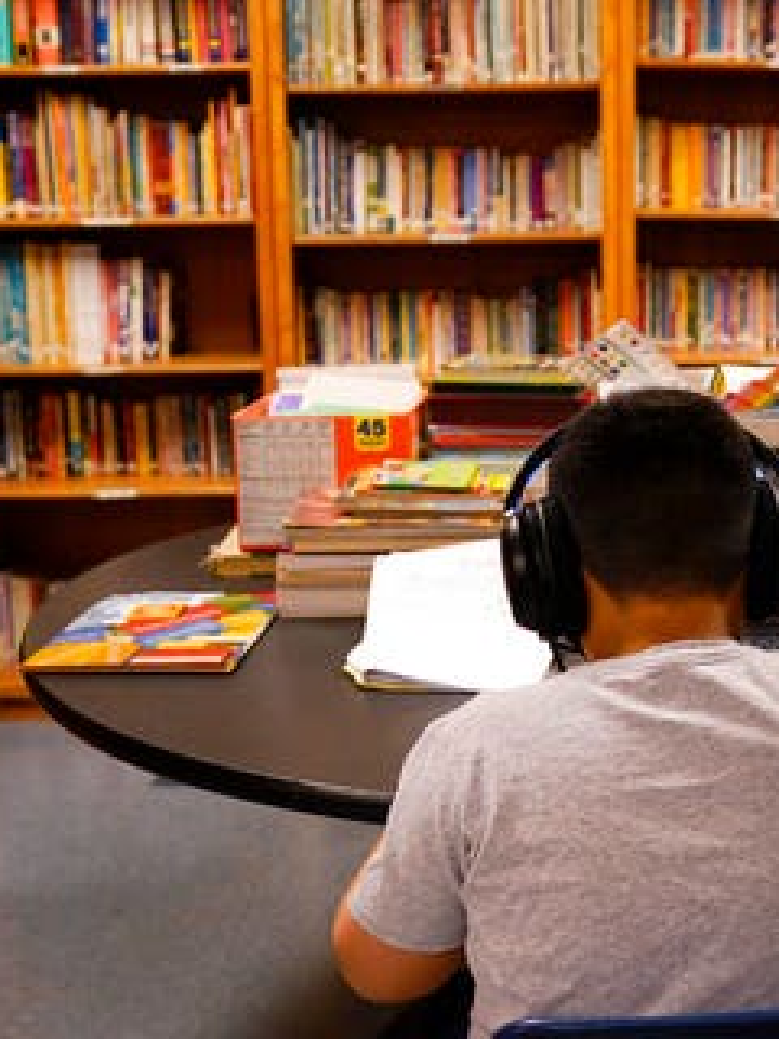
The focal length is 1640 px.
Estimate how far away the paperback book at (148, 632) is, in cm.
204.7
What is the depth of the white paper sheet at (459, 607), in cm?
193.8
